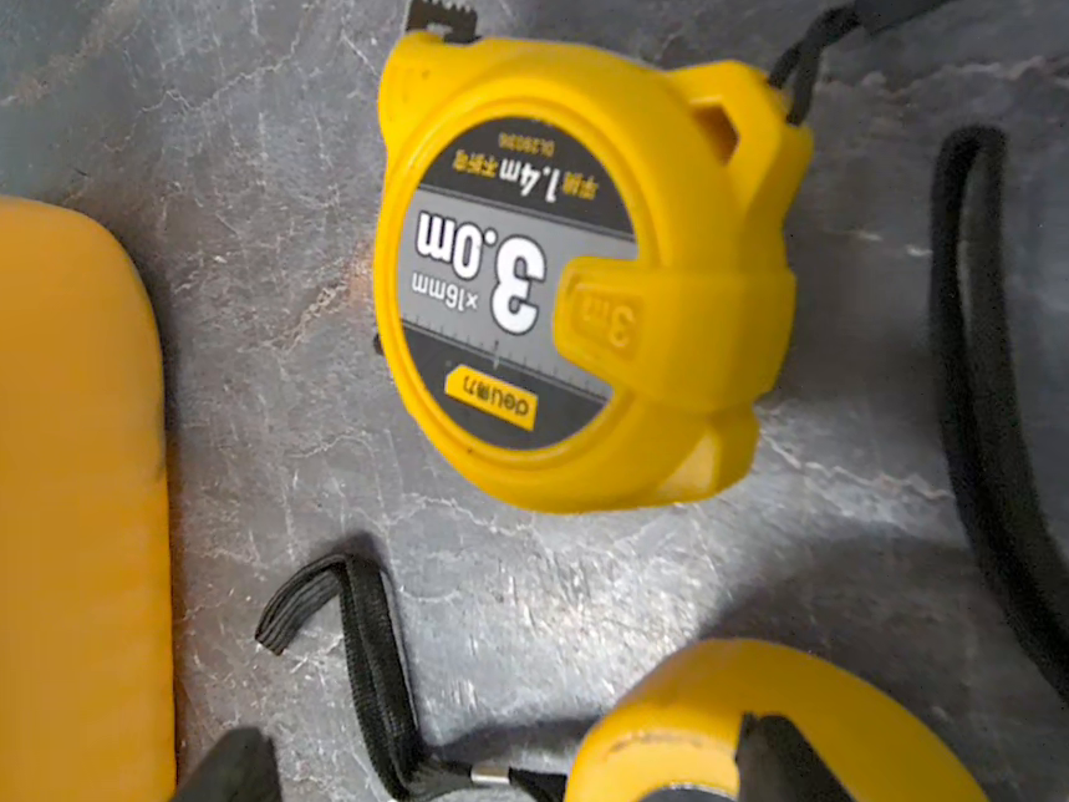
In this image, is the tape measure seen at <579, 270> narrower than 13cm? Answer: yes
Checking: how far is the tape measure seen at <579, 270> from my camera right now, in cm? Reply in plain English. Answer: The tape measure seen at <579, 270> sits about 10.2cm away.
